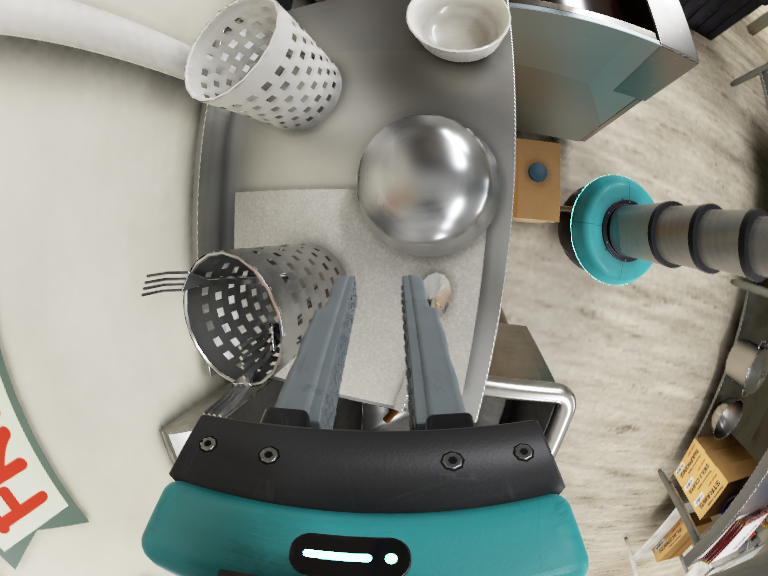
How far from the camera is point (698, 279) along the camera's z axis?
929 mm

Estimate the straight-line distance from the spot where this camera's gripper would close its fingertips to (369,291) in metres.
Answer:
0.15

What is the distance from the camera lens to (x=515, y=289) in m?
1.23

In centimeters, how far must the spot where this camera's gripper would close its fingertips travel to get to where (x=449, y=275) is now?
14.2

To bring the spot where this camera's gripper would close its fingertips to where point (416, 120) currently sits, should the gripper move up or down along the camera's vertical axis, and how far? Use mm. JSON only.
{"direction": "up", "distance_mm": 145}

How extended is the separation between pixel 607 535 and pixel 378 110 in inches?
114.11

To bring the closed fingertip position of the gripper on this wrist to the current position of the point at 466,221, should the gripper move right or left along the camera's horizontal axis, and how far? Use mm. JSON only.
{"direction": "right", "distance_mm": 71}

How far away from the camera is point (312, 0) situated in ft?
1.40

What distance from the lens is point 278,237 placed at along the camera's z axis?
0.34 meters

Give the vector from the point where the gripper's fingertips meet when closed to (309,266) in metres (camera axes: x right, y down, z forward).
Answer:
(-0.062, -0.019, 0.088)

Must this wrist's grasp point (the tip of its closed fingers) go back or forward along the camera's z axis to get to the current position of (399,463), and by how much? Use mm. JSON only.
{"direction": "back", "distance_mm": 116}

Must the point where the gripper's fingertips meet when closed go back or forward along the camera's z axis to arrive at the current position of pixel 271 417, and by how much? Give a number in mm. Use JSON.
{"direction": "back", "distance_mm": 98}

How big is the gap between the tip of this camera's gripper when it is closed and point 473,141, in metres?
0.16

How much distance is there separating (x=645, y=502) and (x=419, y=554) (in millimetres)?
2652

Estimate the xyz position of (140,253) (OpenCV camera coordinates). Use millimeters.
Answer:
(-268, -38, 256)

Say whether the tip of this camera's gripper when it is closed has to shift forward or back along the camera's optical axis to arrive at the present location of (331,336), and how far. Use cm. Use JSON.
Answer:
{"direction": "back", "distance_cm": 5.7}

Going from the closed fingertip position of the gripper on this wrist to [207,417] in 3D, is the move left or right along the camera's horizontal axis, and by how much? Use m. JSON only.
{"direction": "left", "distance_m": 0.040}

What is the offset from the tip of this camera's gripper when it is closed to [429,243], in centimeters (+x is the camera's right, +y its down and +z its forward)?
(4.2, -3.9, 8.6)

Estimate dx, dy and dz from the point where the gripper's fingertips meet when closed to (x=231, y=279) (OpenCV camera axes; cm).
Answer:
(-13.4, -0.8, 7.9)

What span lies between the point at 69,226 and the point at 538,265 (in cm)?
138.8
